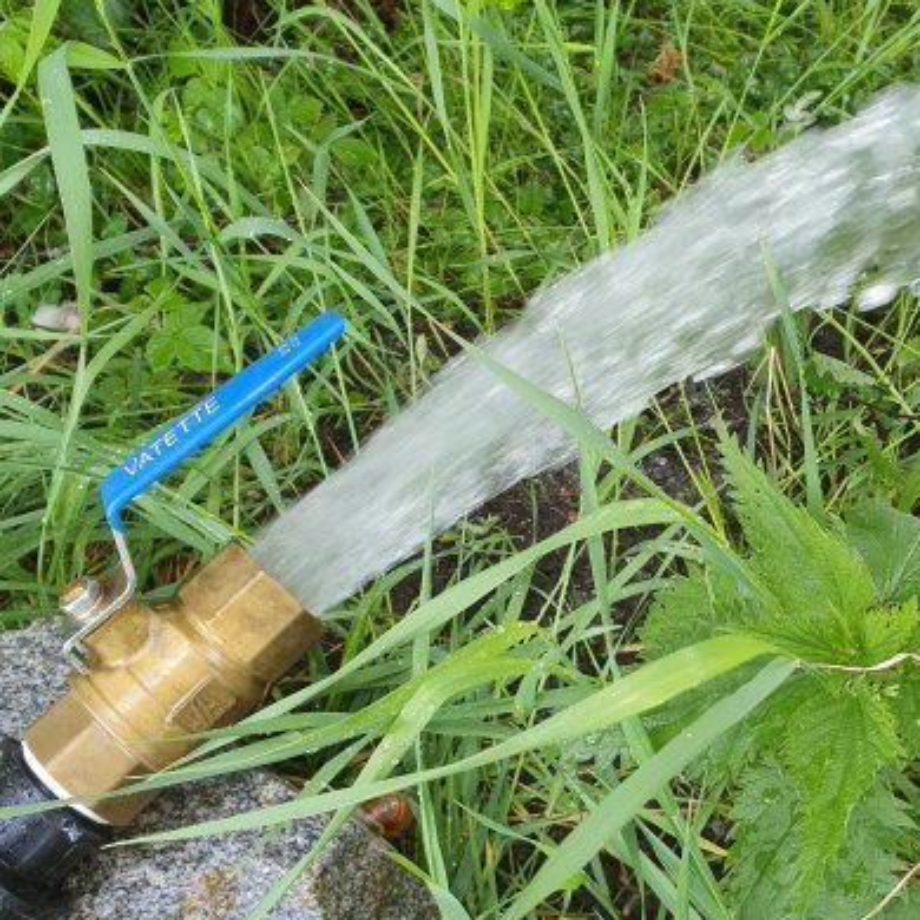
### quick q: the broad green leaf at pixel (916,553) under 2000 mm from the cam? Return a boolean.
True

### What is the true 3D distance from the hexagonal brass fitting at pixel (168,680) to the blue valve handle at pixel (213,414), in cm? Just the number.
10

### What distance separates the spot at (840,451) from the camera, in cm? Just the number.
93

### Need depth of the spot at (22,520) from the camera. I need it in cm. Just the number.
89

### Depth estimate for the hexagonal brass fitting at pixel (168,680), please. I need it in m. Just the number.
0.77

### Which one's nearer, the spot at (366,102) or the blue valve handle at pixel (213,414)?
blue valve handle at pixel (213,414)

